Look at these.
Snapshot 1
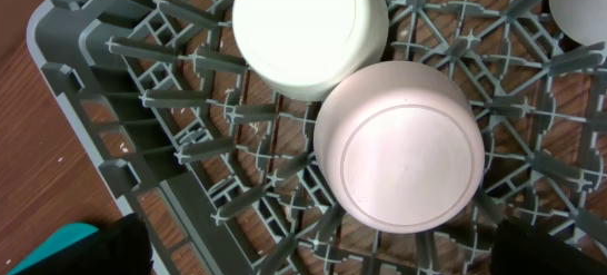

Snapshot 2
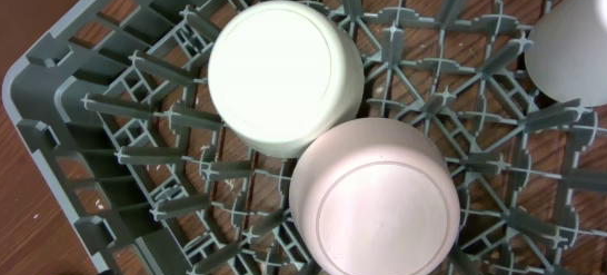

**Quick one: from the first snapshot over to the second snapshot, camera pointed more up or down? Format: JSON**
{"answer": "up"}

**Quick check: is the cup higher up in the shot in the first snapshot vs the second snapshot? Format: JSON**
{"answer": "yes"}

